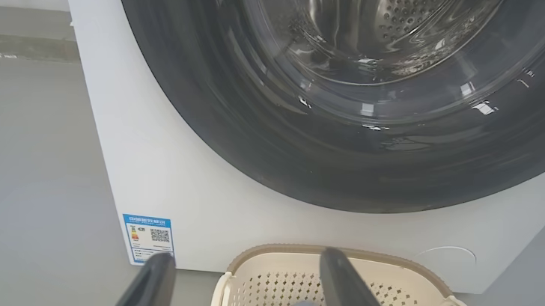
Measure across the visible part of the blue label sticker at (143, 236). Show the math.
True size ≈ 6.6 cm
Edge pixels: (128, 239), (172, 232)
Apparent size = sqrt((172 - 128)^2 + (239 - 232)^2) = 45 px
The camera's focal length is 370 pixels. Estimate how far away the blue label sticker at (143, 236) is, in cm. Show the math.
Depth = focal length * true size / apparent size = 370 * 6.6 / 45 = 54.3 cm
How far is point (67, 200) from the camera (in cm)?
67.5
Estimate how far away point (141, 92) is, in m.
0.374
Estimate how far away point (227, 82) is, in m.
0.339
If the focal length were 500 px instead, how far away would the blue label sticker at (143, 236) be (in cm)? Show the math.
Depth = focal length * true size / apparent size = 500 * 6.6 / 45 = 73.3 cm
